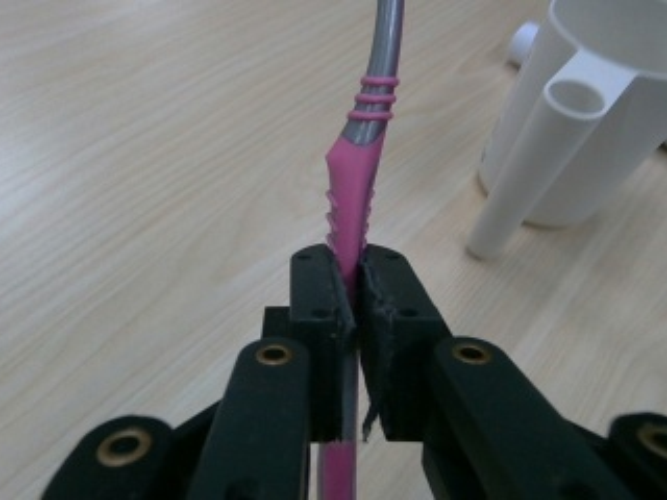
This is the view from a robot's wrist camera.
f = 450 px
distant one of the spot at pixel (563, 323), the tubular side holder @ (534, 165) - The spot at pixel (563, 323)
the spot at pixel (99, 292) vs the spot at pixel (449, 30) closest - The spot at pixel (99, 292)
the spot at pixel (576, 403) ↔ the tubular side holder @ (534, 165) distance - 11 centimetres
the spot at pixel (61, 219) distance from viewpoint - 23 centimetres
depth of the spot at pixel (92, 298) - 21 centimetres
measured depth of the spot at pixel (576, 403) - 20 centimetres
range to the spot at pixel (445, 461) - 7 centimetres
